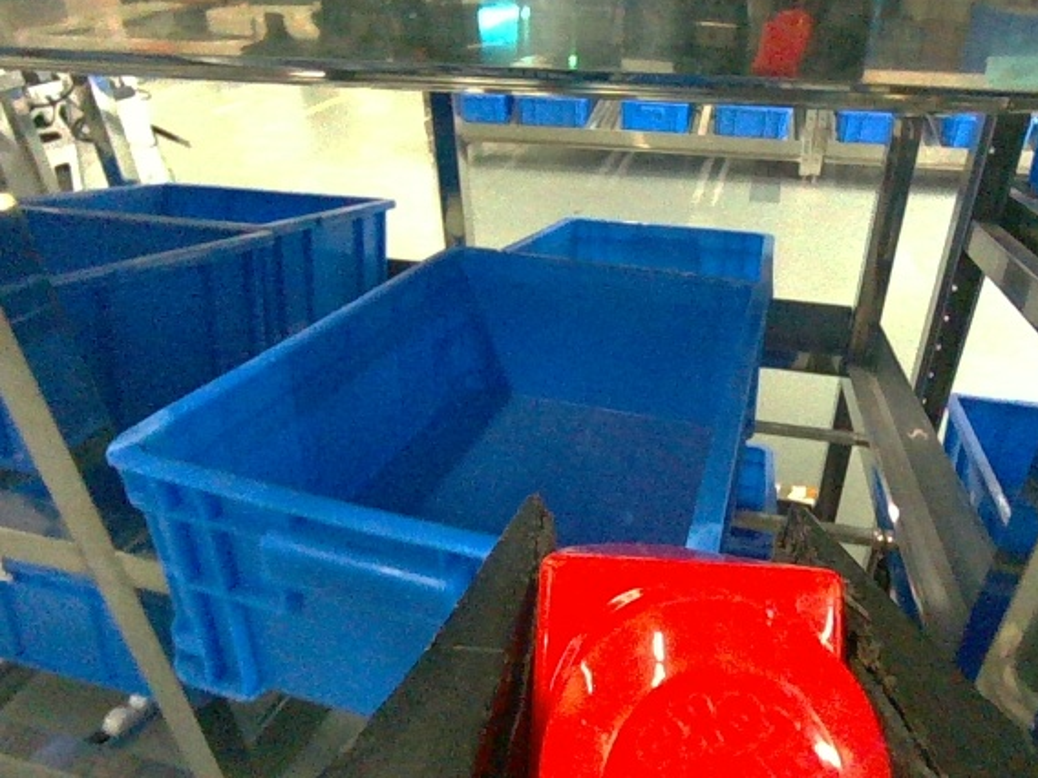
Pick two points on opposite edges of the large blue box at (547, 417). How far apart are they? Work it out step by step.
True size ~ 45.9 cm
Opposite edges: (172, 590), (765, 317)
Size in pixels = sqrt((765 - 172)**2 + (590 - 317)**2) = 653 px
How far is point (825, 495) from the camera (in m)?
1.251
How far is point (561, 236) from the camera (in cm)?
109.1
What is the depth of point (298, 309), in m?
1.032
